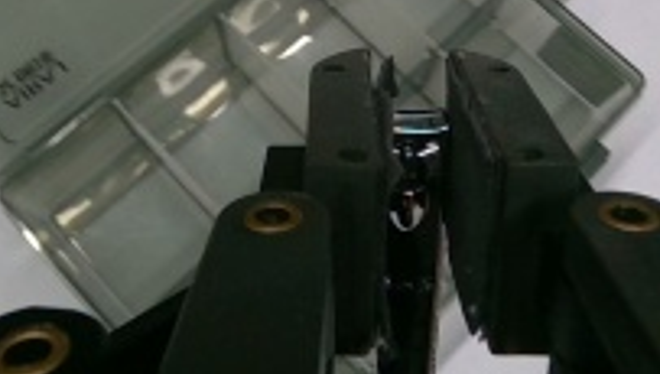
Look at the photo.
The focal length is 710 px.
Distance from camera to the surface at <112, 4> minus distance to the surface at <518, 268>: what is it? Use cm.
20.8cm
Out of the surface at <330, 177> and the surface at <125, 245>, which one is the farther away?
the surface at <125, 245>
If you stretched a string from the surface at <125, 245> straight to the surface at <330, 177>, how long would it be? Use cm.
20.9cm
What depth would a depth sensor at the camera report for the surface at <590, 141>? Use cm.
25.1cm
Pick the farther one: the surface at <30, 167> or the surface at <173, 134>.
the surface at <173, 134>
